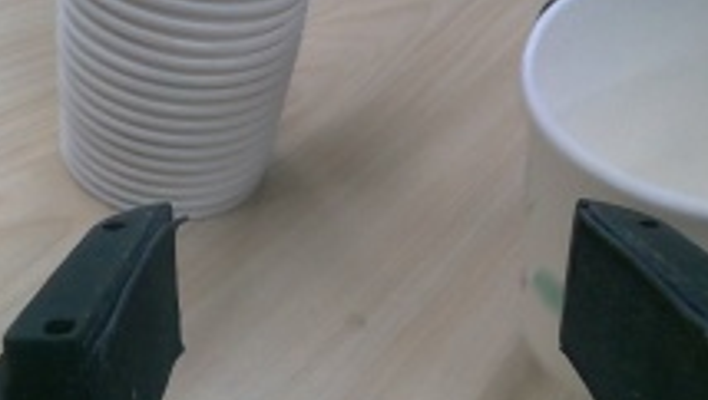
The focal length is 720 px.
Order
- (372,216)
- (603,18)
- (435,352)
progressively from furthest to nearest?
(372,216), (435,352), (603,18)

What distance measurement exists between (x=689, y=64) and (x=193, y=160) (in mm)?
134

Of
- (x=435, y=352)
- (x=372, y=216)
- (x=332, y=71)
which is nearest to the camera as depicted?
(x=435, y=352)

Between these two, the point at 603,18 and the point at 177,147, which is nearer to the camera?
the point at 603,18

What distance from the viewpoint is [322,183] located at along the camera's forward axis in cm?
26.3

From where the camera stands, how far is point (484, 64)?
359 mm

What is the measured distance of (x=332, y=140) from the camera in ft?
0.927

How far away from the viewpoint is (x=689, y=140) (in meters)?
0.166

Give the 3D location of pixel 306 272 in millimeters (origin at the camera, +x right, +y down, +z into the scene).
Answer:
(-16, 23, 230)

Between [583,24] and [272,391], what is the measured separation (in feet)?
0.398

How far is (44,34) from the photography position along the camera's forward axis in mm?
281

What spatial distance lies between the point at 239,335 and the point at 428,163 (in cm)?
11.7

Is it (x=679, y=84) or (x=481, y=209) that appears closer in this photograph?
(x=679, y=84)

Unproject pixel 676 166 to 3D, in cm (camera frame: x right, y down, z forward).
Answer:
(7.3, -0.7, 16.8)

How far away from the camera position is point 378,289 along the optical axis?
0.234m

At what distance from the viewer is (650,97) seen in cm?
16.4

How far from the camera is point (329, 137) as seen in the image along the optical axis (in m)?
0.283

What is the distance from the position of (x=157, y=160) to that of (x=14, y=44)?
10.6 centimetres

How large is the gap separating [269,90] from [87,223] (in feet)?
0.231

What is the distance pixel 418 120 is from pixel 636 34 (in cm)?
15.6

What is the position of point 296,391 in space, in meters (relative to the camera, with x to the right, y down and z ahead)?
(-0.016, 0.053, 0.198)

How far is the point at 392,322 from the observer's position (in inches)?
8.89

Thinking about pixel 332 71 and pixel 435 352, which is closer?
pixel 435 352
